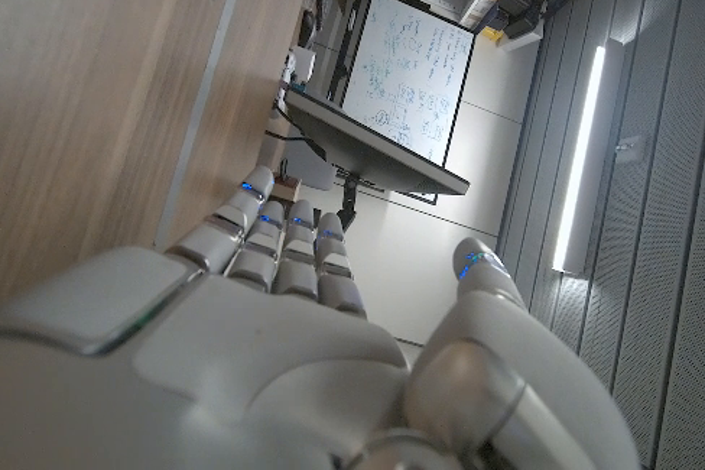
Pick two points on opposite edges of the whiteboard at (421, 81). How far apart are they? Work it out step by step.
True span ~ 73.0 cm
Edge pixels: (354, 63), (460, 92)
Span in the image = sqrt((460 - 354)**2 + (92 - 63)**2) = 110 px
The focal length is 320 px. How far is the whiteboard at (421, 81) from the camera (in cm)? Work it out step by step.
Depth = focal length * true span / span in the image = 320 * 73.0 / 110 = 212.4 cm
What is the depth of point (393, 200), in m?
2.32
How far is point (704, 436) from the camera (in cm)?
108.2
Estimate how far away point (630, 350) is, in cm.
136.7
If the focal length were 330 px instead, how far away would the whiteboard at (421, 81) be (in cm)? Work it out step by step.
Depth = focal length * true span / span in the image = 330 * 73.0 / 110 = 219.0 cm
